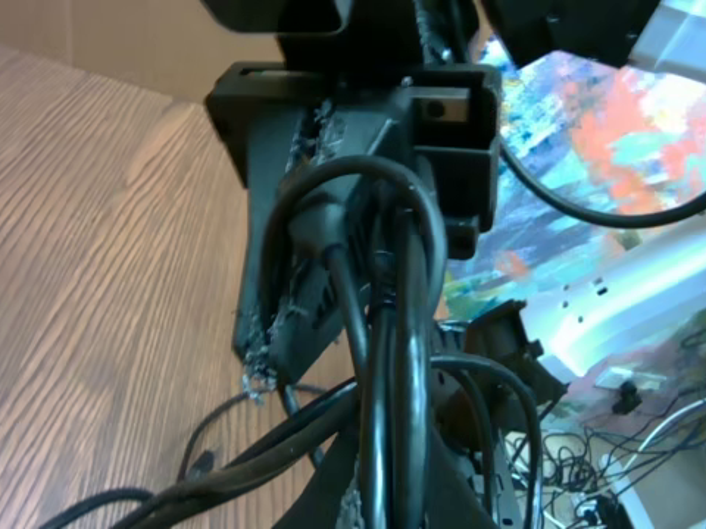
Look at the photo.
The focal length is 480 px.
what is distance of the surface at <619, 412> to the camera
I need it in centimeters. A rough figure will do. The depth is 147 centimeters.
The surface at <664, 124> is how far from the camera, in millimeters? Maybe 841 millimeters.
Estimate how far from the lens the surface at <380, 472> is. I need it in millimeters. 72 millimeters from the camera.
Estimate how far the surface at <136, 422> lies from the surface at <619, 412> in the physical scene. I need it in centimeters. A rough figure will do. It comes to 153 centimeters.
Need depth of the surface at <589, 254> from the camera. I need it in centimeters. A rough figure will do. Maybe 105 centimeters.
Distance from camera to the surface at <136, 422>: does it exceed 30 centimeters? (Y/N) Y.
